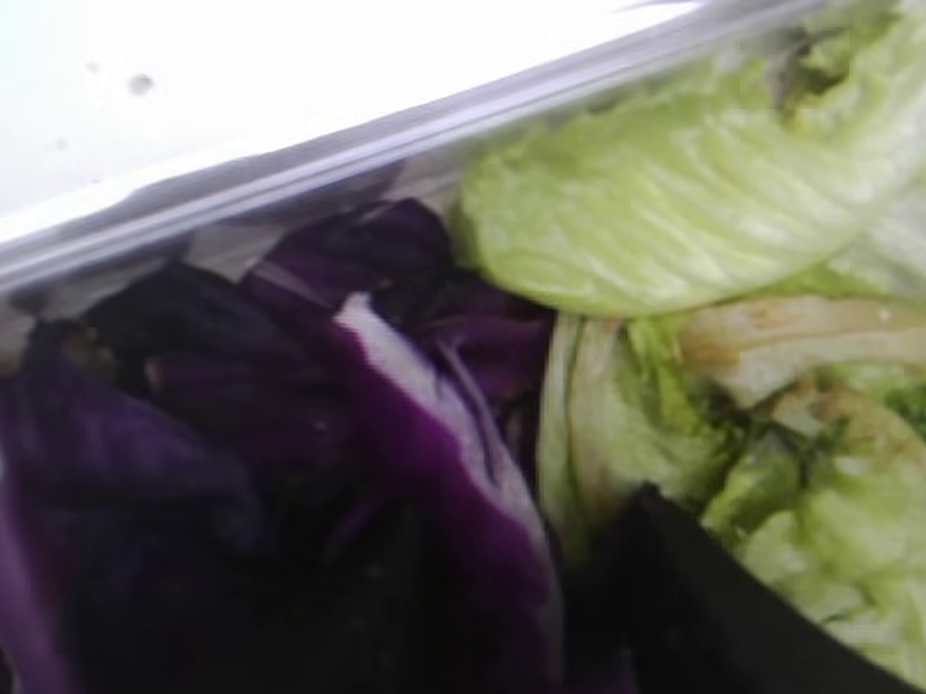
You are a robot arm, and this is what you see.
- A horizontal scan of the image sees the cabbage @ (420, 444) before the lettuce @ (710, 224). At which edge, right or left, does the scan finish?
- Right.
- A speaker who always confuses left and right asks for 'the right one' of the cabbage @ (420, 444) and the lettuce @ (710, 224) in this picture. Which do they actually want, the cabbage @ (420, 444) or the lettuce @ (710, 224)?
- The cabbage.
